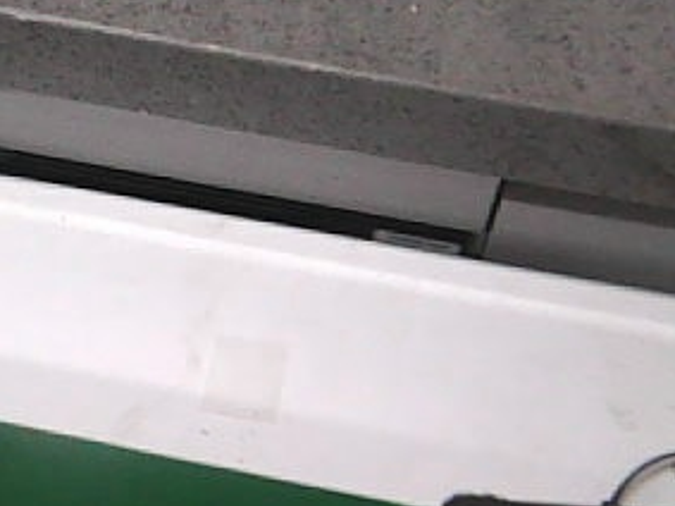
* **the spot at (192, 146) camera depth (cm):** 50.4
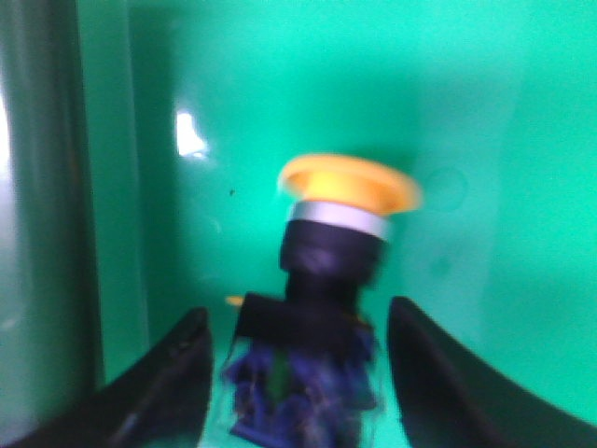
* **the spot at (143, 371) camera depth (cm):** 8.5
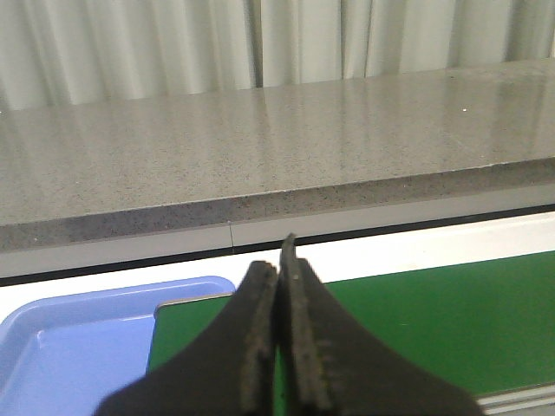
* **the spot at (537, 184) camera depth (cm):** 61.3
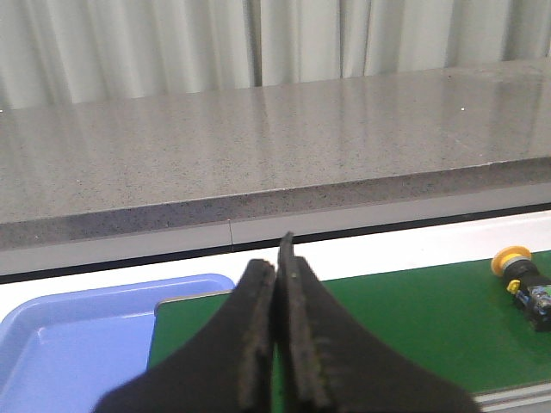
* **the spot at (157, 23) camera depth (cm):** 101.3
